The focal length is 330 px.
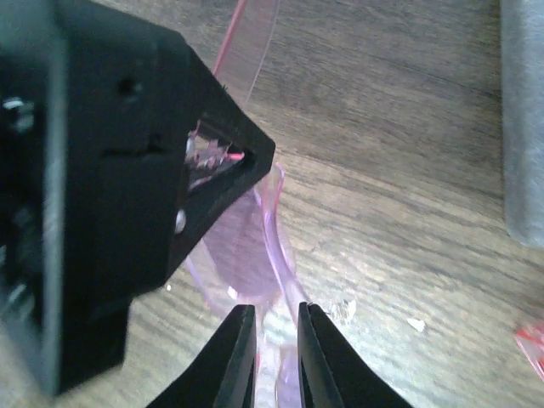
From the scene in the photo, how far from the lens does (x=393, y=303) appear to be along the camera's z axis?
0.191 m

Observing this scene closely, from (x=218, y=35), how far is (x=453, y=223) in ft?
0.632

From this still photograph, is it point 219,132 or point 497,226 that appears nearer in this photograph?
point 219,132

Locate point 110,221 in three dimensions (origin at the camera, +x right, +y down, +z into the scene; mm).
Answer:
(-25, 3, 52)

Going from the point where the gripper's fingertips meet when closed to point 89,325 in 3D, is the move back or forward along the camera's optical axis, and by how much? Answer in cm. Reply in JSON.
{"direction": "back", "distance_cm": 4.0}

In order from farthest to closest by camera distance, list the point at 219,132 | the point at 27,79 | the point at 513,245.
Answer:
the point at 513,245 > the point at 219,132 > the point at 27,79

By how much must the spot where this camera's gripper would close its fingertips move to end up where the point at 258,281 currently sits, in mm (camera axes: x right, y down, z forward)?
(-9, 16, 122)

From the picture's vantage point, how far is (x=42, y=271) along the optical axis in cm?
5.1

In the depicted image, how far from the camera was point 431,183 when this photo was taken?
185 mm

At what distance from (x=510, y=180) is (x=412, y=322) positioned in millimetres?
91

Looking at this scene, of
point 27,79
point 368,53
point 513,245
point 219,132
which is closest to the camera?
point 27,79

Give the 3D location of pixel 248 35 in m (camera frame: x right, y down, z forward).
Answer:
(-0.015, -0.113, 0.222)

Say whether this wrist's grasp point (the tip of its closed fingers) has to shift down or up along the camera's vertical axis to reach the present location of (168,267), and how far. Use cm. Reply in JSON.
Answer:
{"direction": "up", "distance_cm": 2.2}

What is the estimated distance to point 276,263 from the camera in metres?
0.213

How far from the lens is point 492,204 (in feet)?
0.576

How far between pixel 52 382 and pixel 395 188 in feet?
0.588

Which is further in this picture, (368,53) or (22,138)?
(368,53)

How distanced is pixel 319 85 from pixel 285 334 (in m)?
0.158

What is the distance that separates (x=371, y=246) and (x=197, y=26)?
192 millimetres

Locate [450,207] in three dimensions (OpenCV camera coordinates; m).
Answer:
(0.099, 0.002, 0.182)

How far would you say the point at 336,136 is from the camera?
202 millimetres

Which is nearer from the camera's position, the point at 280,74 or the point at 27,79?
the point at 27,79

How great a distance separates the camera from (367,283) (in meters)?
0.195

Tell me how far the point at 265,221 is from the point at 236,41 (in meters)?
0.124

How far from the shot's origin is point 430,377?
0.603 ft

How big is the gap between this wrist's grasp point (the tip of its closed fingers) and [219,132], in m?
0.058

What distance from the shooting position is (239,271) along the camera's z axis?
0.728 feet
